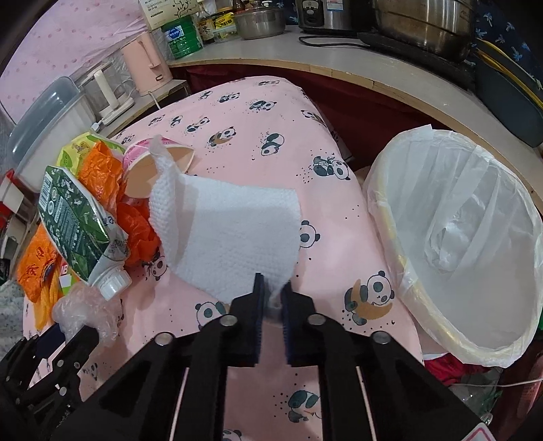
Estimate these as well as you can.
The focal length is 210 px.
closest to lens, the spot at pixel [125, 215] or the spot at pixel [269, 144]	The spot at pixel [125, 215].
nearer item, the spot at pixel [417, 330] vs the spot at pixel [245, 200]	The spot at pixel [417, 330].
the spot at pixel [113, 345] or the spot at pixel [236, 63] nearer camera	The spot at pixel [113, 345].
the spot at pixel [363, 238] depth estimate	137 mm.
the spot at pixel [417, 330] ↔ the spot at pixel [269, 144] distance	211 mm.
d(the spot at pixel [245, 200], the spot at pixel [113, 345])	183 mm.
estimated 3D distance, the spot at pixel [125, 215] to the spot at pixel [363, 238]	181 mm.
